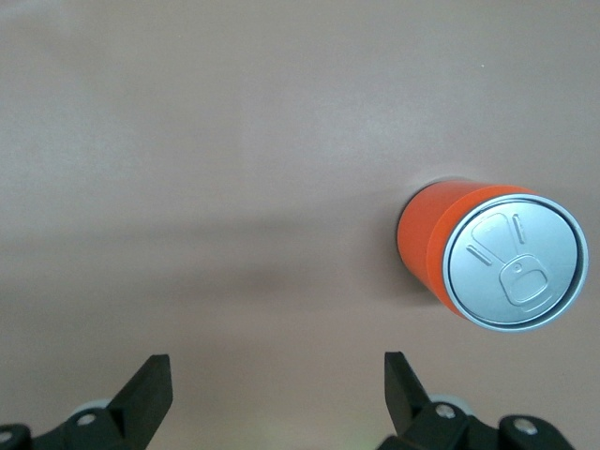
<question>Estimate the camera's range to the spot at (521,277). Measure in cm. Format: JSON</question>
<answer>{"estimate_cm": 42.4}</answer>
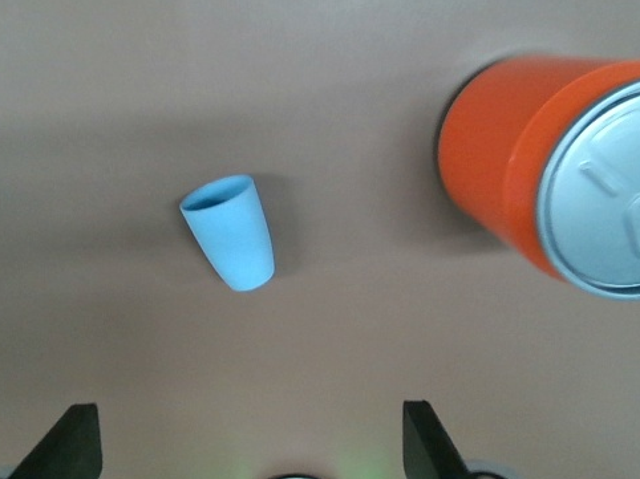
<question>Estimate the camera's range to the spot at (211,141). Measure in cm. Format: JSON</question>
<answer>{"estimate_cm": 52.7}</answer>
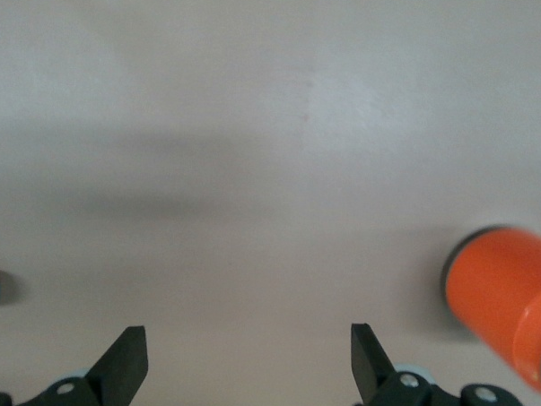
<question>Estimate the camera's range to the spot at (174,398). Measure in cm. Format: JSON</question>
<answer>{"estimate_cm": 61.8}</answer>
